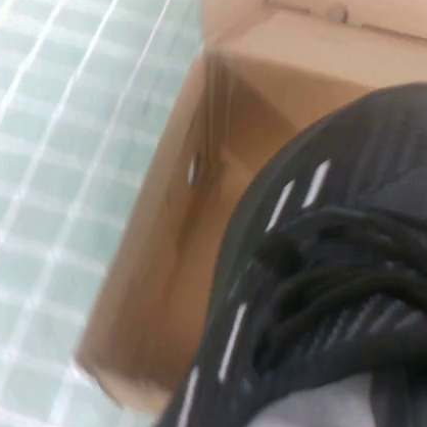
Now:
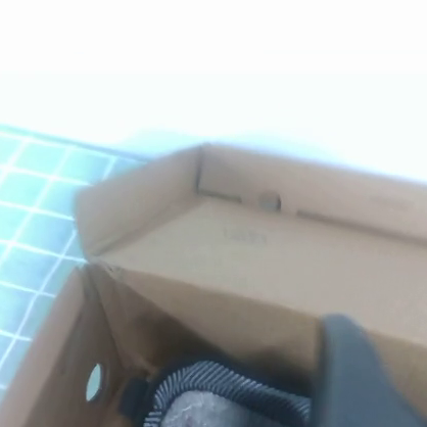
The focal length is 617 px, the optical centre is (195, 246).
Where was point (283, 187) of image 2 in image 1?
[351, 4]
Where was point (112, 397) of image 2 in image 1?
[207, 188]
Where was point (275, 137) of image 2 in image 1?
out of view
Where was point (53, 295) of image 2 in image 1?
[133, 107]
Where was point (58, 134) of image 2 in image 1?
out of view
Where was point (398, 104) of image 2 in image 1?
out of view
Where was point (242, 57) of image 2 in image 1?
out of view
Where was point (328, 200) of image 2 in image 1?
[392, 17]
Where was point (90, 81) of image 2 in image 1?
out of view
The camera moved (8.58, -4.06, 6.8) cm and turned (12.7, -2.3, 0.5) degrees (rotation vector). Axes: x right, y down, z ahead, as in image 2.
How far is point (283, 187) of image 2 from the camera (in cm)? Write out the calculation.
In image 1: (351, 4)
Lens distortion: small
Corrected for the turn = (351, 4) rotated by (-12.7, 2.3, -0.5) degrees = (366, 148)
Shift in x = 366 - 283 = 83 px
Pixels from centre = 366 - 195 = 171 px
Depth = (focal length * move right - pixels from centre * move ahead) / shift = (617 * 8.58 - 171 * 6.8) / 83 = (5293.86 - 1162.8) / 83 = 4131.06 / 83 = 49.8 cm
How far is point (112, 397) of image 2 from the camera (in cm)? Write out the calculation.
In image 1: (207, 188)
Lens distortion: small
Corrected for the turn = (207, 188) rotated by (-12.7, 2.3, -0.5) degrees = (232, 325)
Shift in x = 232 - 112 = 120 px
Pixels from centre = 232 - 195 = 37 px
Depth = (focal length * move right - pixels from centre * move ahead) / shift = (617 * 8.58 - 37 * 6.8) / 120 = (5293.86 - 251.6) / 120 = 5042.26 / 120 = 42.0 cm
